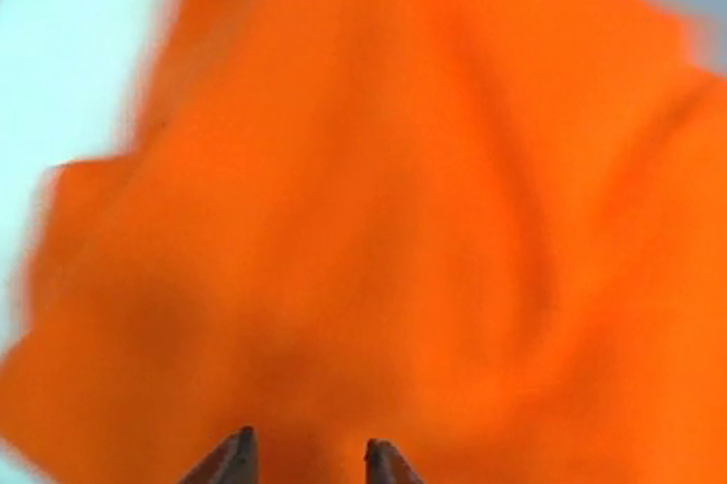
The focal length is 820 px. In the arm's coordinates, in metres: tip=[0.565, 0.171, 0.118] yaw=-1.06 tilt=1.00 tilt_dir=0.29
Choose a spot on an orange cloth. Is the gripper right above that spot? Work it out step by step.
Orange cloth: at (439, 204)
Where the gripper would land: (253, 449)
Error right in the picture ~ 0.045 m
Error up in the picture ~ 0.063 m
Picture right, in the arm's axes = (cos(yaw), sin(yaw)) = (cos(-1.06), sin(-1.06)) = (0.489, -0.872)
Picture up, in the arm's axes = (-sin(yaw), cos(yaw)) = (0.872, 0.489)
Move = error right * picture right + error up * picture up = 0.045 * (0.489, -0.872) + 0.063 * (0.872, 0.489) = (0.077, -0.008) m
Goal = tip + move = (0.565, 0.171) + (0.077, -0.008) = (0.642, 0.163) m
Length of the move = sqrt(0.077**2 + (-0.008)**2) = 0.077 m
Lined up (within 0.02 m)? 0.077 >= 0.02, so no
